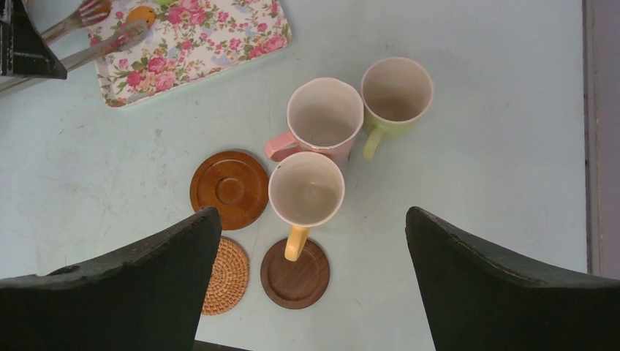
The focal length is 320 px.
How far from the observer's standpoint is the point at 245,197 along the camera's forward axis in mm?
428

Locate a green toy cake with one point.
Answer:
(164, 3)

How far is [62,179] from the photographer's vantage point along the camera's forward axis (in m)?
0.455

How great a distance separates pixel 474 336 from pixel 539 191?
42.3cm

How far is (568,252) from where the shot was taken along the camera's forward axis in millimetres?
400

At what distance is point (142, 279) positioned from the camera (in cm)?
8.4

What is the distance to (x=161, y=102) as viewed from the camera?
473mm

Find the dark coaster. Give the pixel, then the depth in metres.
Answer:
(295, 273), 0.406 metres

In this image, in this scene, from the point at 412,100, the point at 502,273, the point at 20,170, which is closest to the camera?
the point at 502,273

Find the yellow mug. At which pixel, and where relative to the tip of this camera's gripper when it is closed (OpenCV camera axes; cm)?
(305, 189), offset (-0.9, -0.1, 27.0)

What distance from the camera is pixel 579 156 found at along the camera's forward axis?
0.425 metres

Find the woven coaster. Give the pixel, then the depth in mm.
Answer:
(225, 273), 411 mm

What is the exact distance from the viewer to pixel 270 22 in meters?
0.489

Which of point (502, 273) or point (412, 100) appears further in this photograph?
point (412, 100)

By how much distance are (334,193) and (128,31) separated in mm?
425

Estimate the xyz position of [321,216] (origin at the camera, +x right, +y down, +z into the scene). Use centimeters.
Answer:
(1.0, 4.6, 35.8)

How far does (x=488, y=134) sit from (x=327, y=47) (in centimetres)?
26.5

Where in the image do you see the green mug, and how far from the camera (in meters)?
(397, 89), 0.387 meters

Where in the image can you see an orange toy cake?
(140,14)

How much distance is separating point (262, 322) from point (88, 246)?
266mm

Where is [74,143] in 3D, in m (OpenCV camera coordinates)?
(-0.357, -0.049, 0.466)

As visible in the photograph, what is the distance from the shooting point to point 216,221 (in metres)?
0.144

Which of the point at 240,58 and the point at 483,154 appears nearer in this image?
the point at 483,154
